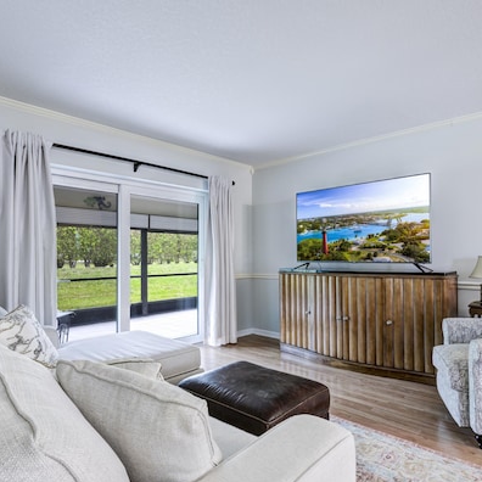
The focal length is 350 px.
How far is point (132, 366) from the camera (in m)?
0.959
